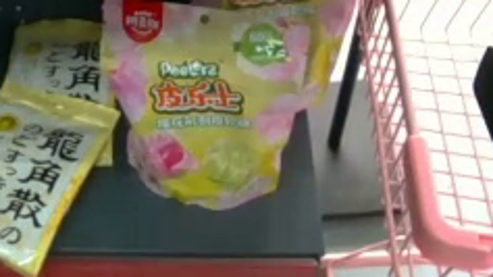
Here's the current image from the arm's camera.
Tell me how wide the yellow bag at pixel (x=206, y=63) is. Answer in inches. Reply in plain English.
The yellow bag at pixel (x=206, y=63) is roughly 6.0 inches across.

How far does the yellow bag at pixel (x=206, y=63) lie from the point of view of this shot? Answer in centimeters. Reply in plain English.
The estimated depth of the yellow bag at pixel (x=206, y=63) from the camera is 56.5 centimeters.

